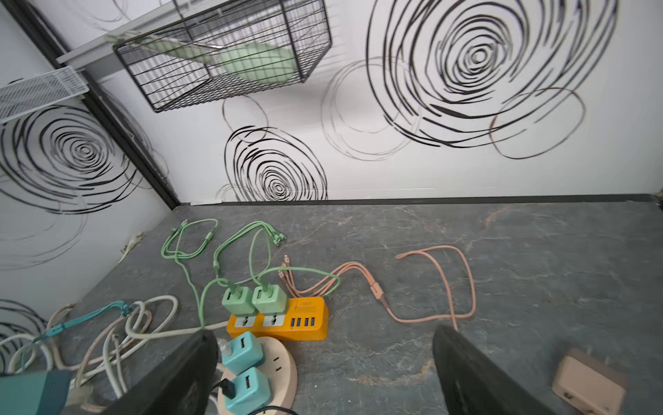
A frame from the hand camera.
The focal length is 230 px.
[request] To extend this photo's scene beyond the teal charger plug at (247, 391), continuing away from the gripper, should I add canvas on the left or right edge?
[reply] left
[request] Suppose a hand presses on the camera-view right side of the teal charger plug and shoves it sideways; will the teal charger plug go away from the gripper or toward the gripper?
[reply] away from the gripper
